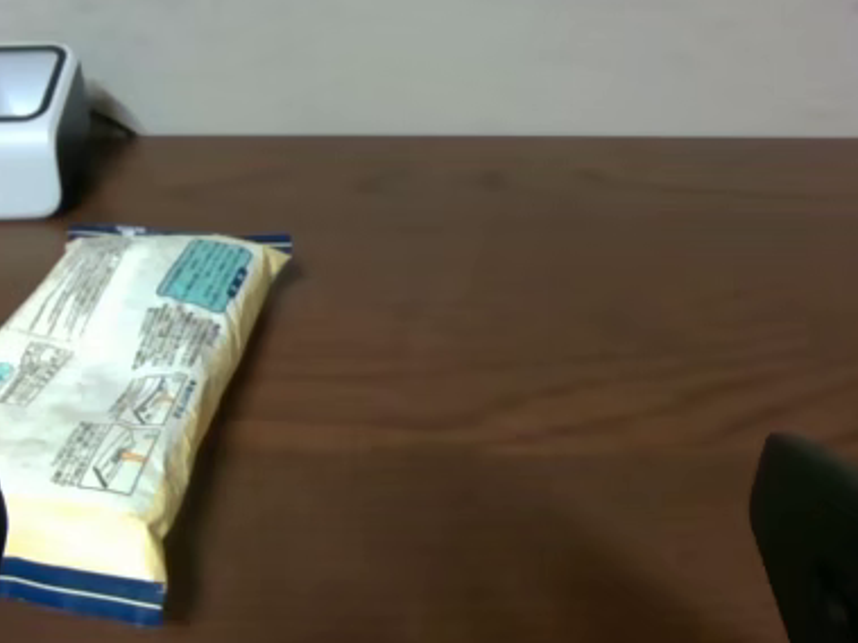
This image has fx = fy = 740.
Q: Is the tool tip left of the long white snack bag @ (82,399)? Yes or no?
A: no
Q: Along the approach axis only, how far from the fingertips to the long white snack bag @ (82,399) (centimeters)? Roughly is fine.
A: 17 cm
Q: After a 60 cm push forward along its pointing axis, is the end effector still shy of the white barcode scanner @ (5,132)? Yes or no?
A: no
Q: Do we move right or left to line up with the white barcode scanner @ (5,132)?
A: left
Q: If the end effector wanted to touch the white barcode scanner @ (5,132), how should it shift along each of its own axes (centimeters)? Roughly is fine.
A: 23 cm to the left, 6 cm down, 38 cm forward
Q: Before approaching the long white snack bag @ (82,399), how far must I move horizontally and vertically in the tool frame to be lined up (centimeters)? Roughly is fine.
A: 11 cm to the left, 11 cm down
